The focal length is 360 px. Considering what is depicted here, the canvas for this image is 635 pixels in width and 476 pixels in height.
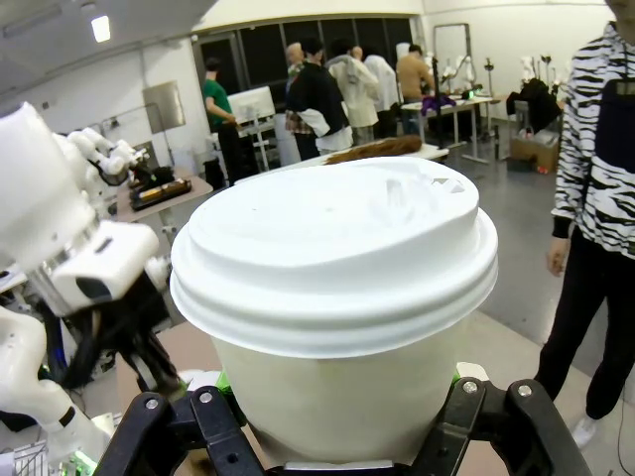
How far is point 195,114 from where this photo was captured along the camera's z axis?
227.93 inches

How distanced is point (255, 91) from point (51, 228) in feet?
16.563

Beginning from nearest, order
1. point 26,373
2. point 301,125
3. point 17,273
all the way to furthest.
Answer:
point 26,373 < point 17,273 < point 301,125

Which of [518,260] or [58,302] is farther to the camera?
[518,260]

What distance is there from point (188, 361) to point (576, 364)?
1811mm

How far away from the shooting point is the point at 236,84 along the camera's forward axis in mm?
5846

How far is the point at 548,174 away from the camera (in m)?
3.785

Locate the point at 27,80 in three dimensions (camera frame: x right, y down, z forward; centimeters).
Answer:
(-444.3, -253.7, 379.3)

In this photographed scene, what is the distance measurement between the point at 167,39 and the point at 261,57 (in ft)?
5.680

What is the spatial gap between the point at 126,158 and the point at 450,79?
4.843 m

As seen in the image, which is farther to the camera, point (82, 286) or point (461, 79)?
point (461, 79)

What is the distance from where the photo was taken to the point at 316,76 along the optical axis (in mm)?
2835

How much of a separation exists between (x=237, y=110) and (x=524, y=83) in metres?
3.787

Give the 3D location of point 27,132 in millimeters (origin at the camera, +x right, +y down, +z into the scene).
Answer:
(-226, -89, 206)

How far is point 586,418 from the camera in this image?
3.771 ft

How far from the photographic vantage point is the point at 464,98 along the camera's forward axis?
4132 mm

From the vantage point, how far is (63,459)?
60.7cm

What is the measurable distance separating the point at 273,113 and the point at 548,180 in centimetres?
379.9

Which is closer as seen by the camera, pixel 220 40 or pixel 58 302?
pixel 58 302

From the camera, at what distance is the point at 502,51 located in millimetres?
5346

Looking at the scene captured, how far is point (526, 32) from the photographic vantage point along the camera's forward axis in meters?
4.751

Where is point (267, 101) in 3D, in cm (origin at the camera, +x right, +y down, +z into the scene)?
(-71.6, -206.9, 486.4)

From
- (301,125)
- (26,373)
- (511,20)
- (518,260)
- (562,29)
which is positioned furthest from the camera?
(511,20)
